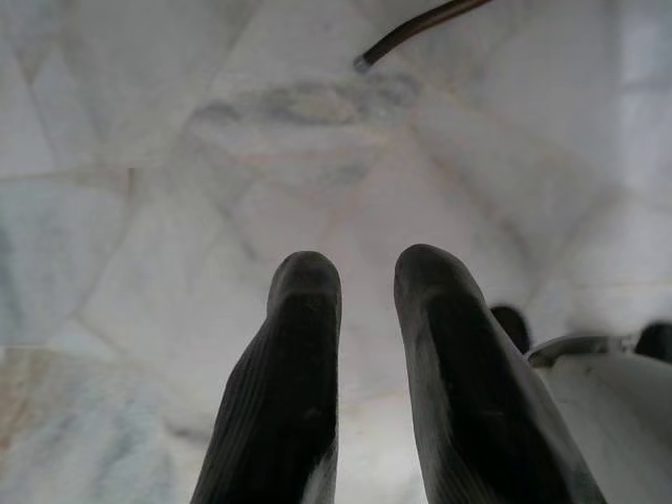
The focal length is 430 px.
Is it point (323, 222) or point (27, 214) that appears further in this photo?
point (27, 214)

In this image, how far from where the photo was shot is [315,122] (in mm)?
682

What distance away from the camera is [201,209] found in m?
0.715

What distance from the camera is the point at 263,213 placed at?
0.690m

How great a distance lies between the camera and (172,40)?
79.7 cm

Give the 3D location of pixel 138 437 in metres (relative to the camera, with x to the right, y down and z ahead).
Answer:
(-0.331, 0.310, 0.706)

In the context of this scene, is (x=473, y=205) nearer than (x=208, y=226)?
Yes

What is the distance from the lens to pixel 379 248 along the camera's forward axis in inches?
25.77

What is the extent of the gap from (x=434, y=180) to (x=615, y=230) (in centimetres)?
26.2

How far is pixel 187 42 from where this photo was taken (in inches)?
30.84

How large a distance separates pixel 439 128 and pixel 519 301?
28.1cm

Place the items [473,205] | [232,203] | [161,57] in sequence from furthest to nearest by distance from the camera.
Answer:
1. [161,57]
2. [232,203]
3. [473,205]

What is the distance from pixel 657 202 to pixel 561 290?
17.8cm

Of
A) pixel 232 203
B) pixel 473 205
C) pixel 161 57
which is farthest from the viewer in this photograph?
pixel 161 57

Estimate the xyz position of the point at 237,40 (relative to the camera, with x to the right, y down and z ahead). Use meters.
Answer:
(-0.174, -0.361, 0.740)

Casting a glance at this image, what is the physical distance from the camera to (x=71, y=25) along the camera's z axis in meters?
0.851

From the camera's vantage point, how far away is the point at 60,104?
0.841 metres

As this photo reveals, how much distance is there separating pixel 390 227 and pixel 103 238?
0.514m

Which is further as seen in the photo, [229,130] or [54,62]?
[54,62]

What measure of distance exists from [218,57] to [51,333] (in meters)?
0.575

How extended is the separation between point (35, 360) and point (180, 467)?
1.094 feet

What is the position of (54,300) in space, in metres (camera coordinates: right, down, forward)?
(-0.519, 0.094, 0.782)

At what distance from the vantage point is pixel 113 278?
0.751 m
